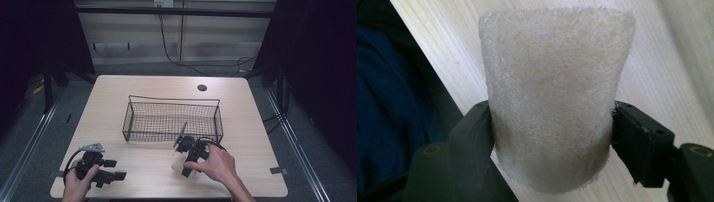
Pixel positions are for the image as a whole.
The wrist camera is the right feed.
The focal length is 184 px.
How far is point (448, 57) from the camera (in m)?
0.154
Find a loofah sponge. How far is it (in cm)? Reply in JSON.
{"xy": [555, 92], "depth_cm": 6.4}
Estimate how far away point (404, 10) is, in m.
0.152
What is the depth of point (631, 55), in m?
0.128
